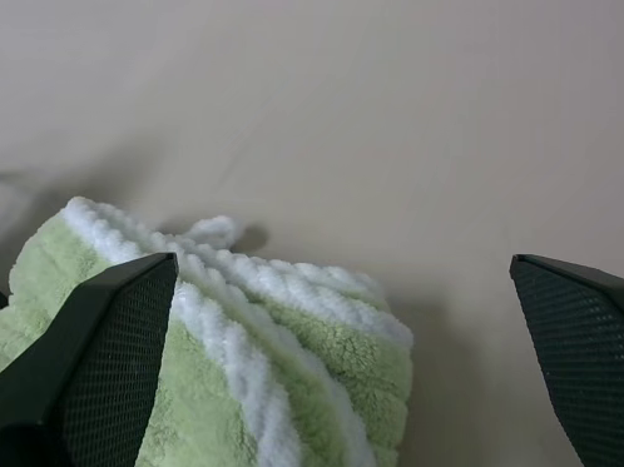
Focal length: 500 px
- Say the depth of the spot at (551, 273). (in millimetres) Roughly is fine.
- 89 millimetres
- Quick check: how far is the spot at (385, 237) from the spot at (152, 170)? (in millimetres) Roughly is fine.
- 124 millimetres
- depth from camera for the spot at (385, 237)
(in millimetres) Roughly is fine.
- 183 millimetres
